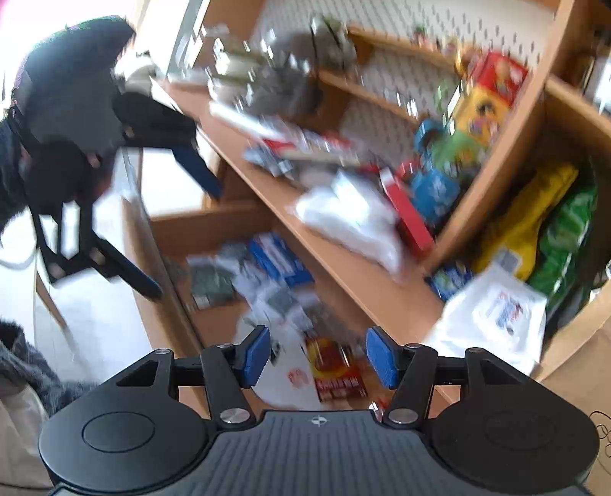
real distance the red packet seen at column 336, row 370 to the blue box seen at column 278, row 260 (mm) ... 225
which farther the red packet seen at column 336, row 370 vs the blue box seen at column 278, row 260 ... blue box
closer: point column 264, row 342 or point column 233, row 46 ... point column 264, row 342
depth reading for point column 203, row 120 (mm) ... 514
